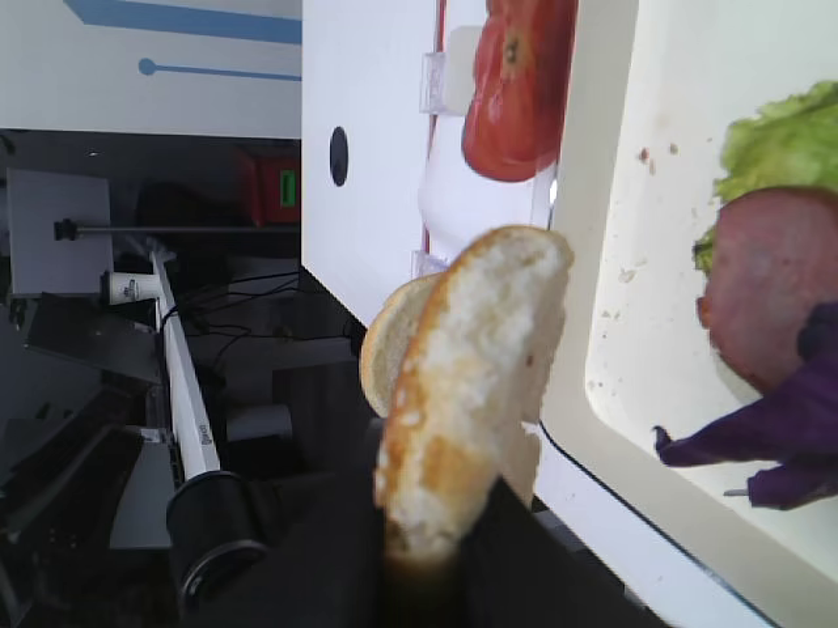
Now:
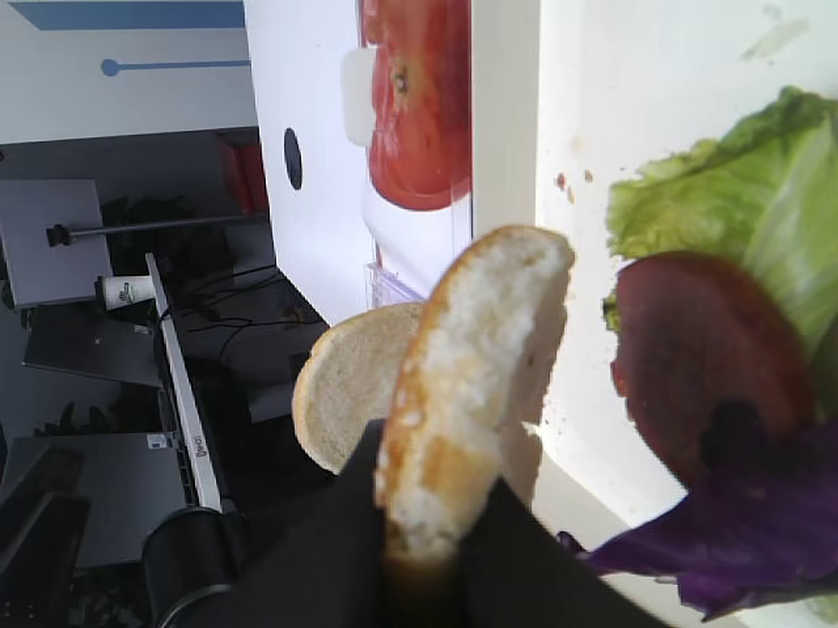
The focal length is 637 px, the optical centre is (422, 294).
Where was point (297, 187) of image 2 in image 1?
[340, 184]
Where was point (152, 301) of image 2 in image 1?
[155, 301]
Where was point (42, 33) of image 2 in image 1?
[85, 27]
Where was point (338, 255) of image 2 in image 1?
[378, 247]
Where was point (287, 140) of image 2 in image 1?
[335, 139]
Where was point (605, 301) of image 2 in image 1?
[697, 243]
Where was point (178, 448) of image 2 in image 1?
[171, 444]
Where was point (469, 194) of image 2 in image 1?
[551, 166]
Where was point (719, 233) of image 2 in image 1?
[815, 175]
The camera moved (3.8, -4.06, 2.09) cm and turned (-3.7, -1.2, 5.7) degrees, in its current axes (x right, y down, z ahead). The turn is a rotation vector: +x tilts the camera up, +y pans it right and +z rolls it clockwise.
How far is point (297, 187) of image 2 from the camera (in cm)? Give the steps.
Same point in image 1: (340, 184)
Lens distortion: small
With the camera's turn undone = (340, 184) rotated by (3.7, 1.2, -5.7) degrees = (340, 150)
Shift in x = 340 − 297 = 43 px
Pixels from centre = 340 − 422 = -82 px
Depth = (focal length × move right − pixels from centre × move ahead) ÷ shift = (637 × 3.8 − (-82) × 2.09) ÷ 43 = (2420.6 − (-171.38)) ÷ 43 = 2591.98 ÷ 43 = 60.3 cm
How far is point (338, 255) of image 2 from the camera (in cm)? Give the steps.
Same point in image 1: (378, 247)
Lens distortion: small
With the camera's turn undone = (378, 247) rotated by (3.7, 1.2, -5.7) degrees = (385, 210)
Shift in x = 385 − 338 = 47 px
Pixels from centre = 385 − 422 = -37 px
Depth = (focal length × move right − pixels from centre × move ahead) ÷ shift = (637 × 3.8 − (-37) × 2.09) ÷ 47 = (2420.6 − (-77.33)) ÷ 47 = 2497.93 ÷ 47 = 53.1 cm
